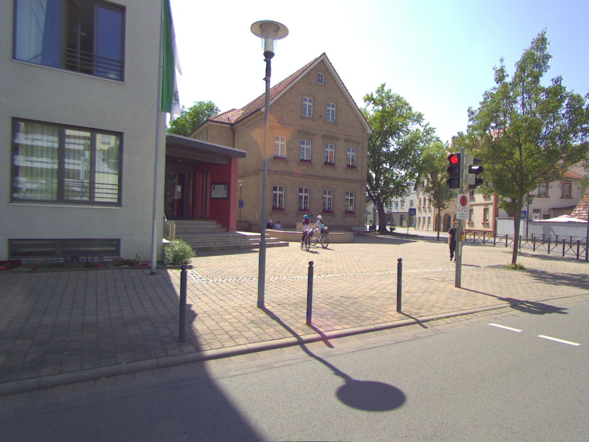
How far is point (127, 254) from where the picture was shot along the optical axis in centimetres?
1021

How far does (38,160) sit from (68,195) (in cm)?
107

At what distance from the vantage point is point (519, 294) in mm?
7602

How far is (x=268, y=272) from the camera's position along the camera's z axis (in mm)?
9339

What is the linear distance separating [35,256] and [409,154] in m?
42.3

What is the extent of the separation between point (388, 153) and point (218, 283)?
3407 centimetres

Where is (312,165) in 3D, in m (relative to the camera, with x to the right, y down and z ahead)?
(1.62, -4.73, 32.37)

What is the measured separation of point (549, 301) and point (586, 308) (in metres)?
0.66

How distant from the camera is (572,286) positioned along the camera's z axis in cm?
887

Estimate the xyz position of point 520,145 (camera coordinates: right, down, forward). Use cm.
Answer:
(756, -243, 1178)

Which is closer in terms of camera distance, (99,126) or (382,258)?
(99,126)

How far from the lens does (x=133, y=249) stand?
10.3 m

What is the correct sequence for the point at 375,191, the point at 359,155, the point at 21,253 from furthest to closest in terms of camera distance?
the point at 375,191, the point at 359,155, the point at 21,253

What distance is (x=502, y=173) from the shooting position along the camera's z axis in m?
12.7

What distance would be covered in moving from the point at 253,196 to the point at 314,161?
6.35m

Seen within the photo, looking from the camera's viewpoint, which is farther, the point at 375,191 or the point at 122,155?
the point at 375,191

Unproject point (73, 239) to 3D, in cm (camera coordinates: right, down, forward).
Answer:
(-575, 45, 974)

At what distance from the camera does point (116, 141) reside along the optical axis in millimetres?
10197

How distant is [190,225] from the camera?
16.6 m

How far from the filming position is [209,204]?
18.5 m

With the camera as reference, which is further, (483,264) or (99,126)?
(483,264)

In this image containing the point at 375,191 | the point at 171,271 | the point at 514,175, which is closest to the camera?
the point at 171,271

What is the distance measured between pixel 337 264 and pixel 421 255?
231 inches
